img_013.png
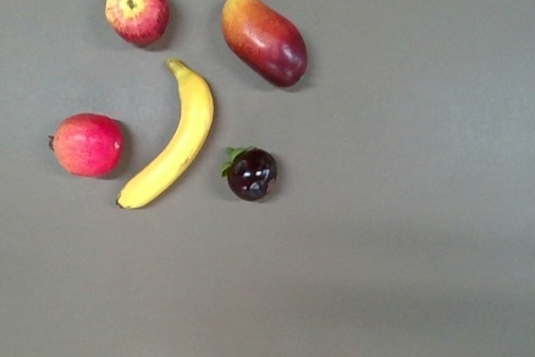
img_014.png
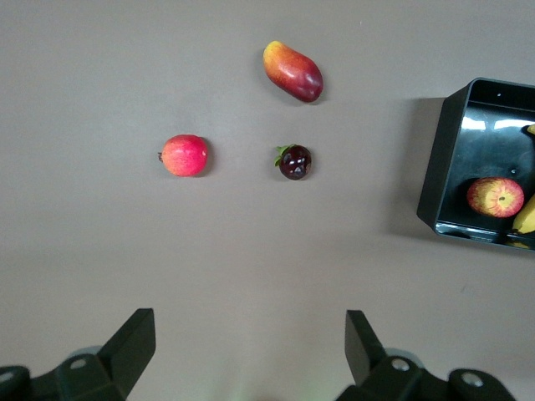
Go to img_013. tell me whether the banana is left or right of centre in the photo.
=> Left.
